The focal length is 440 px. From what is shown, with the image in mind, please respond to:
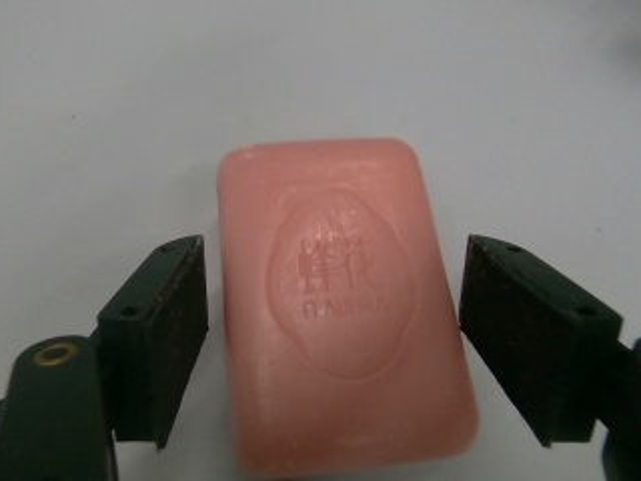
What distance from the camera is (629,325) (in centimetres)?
13.2

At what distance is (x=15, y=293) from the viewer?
113 millimetres

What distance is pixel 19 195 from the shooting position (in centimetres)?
12.3

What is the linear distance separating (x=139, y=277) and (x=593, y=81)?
17.2 cm

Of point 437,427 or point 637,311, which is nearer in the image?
point 437,427

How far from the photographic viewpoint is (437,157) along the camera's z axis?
0.145m

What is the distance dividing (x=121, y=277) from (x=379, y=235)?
0.238ft

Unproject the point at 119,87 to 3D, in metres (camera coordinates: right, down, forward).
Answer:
(-0.068, -0.052, 0.141)

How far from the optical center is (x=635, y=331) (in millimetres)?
131

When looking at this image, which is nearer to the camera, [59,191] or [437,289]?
[437,289]

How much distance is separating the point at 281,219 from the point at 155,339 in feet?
0.142

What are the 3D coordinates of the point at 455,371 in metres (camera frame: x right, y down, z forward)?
(0.026, 0.025, 0.086)

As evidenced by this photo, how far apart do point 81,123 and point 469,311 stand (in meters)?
0.127

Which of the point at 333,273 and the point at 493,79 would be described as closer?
the point at 333,273

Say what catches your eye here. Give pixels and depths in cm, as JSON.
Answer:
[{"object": "pink soap bar", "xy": [341, 309], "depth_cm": 9.5}]

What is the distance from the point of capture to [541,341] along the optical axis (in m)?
0.074

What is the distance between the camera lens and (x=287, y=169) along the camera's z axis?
0.347ft

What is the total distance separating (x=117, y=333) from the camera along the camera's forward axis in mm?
63
